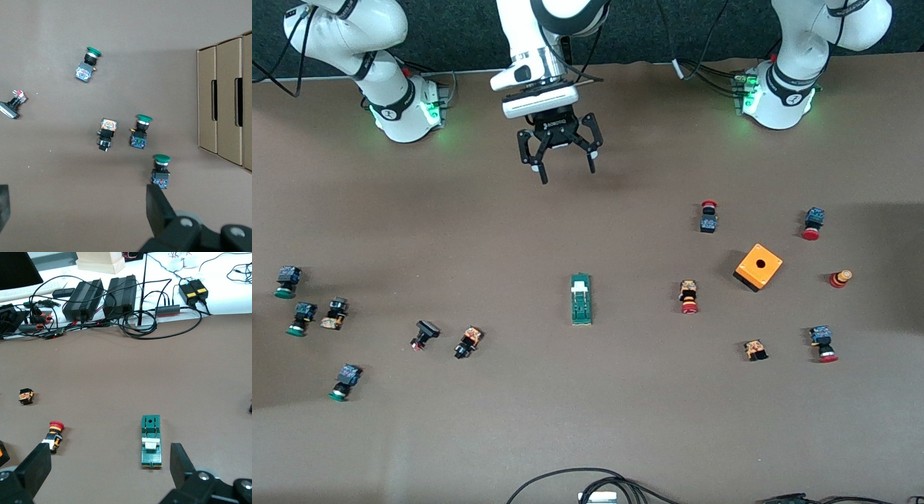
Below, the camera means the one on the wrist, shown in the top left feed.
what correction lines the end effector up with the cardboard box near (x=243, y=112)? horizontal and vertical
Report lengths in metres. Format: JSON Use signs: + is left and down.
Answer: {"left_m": -0.280, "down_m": -0.021}
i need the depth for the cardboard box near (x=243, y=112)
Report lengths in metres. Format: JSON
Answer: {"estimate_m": 0.413}
